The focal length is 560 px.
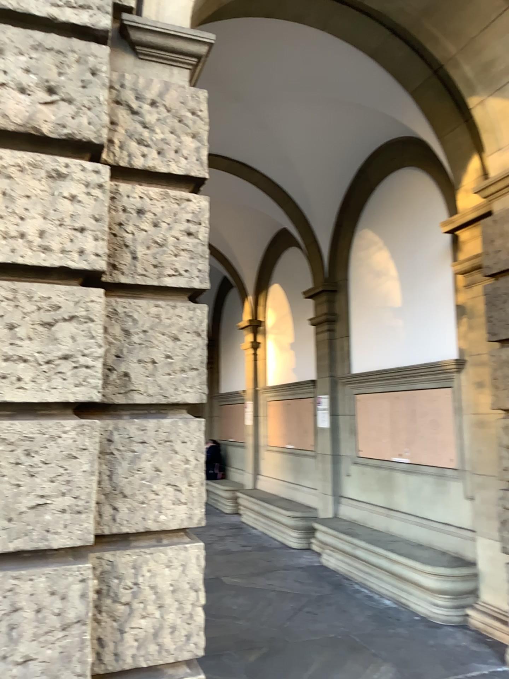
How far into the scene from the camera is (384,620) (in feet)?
15.1

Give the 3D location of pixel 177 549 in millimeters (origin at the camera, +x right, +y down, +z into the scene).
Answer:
(-310, 885, 2289)

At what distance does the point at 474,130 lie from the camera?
14.4 ft

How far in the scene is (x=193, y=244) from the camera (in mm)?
2488

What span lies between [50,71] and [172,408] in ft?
4.70

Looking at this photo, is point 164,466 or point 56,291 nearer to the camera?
point 56,291

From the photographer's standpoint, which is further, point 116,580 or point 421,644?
point 421,644

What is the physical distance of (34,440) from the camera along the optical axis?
6.55 ft

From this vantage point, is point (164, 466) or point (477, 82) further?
point (477, 82)

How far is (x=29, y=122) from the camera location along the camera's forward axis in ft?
7.02

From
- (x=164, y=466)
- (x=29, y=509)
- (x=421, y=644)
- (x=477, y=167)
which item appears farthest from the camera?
(x=477, y=167)

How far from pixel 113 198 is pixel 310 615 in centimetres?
394

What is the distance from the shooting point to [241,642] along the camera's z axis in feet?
14.0

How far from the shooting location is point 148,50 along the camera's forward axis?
2582 millimetres

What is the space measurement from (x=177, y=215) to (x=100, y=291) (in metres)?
0.49

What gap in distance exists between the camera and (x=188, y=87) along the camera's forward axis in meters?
2.62

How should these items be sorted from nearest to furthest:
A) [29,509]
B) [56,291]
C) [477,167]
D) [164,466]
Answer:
[29,509] < [56,291] < [164,466] < [477,167]

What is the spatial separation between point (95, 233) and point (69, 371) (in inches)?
21.7

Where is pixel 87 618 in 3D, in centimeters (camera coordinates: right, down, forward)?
(-59, 102, 199)

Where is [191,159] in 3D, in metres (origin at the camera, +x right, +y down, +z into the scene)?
(-0.28, -0.78, 2.52)

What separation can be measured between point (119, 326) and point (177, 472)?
2.14 ft

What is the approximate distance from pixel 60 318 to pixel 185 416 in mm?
655

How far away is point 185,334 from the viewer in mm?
2424
